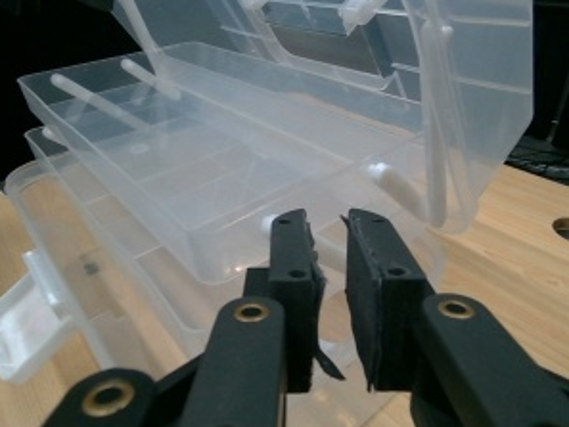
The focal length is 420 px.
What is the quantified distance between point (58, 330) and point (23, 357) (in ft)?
0.090

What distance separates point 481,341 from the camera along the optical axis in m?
0.061

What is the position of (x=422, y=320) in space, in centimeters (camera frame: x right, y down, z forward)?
(2.3, 1.8, 6.8)

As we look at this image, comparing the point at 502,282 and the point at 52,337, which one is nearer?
the point at 52,337

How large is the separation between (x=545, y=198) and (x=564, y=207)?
0.079 ft

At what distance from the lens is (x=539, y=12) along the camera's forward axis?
100.2 centimetres

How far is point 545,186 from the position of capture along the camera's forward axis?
49.1 cm

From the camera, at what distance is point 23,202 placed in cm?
32.2

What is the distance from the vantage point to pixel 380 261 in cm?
8.1

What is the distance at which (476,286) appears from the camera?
36.0 cm

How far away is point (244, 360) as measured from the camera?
5.8 centimetres

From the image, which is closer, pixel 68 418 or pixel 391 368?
pixel 68 418

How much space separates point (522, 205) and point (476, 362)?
468mm

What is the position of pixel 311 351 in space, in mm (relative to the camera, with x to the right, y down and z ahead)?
(5, 26, 78)

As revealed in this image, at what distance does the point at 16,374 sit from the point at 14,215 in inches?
13.11

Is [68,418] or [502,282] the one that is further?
[502,282]

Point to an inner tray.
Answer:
[204,165]

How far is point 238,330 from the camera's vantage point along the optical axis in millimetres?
65
